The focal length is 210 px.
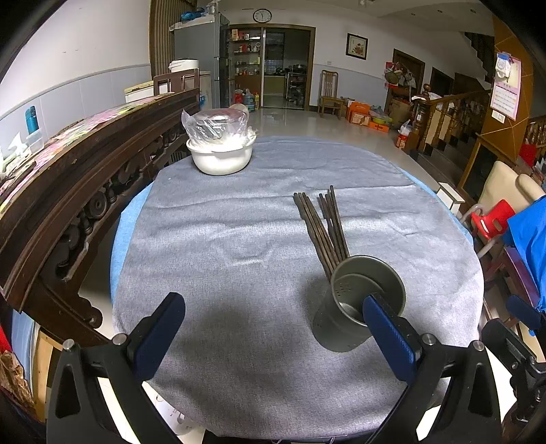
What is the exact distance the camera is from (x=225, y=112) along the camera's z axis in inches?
16.92

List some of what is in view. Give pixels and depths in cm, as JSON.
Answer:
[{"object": "plastic-wrapped dish", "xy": [220, 143], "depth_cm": 43.7}, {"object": "grey perforated metal utensil holder", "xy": [355, 307], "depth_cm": 25.2}, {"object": "round grey-clothed table", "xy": [239, 239], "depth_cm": 35.1}]

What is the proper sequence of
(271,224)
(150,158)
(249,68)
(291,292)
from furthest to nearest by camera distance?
(249,68)
(150,158)
(271,224)
(291,292)

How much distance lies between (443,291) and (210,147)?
0.570 m

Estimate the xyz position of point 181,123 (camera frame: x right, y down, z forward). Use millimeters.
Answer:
(-355, -432, 677)

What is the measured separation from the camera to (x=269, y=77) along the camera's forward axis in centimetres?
391.3

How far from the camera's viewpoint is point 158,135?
0.521 meters

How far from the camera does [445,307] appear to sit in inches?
9.99

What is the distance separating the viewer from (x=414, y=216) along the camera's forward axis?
0.420 metres

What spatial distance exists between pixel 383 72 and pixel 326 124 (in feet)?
7.431

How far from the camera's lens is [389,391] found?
173 millimetres

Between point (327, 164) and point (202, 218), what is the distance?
1.294ft

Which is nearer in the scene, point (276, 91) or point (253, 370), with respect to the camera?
point (253, 370)

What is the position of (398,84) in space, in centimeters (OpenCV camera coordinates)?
(294.8, -351.5, 327.4)

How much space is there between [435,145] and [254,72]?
3730 mm

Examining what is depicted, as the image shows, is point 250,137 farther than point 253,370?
Yes

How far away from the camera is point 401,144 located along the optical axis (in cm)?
267.1

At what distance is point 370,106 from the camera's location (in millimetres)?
3421
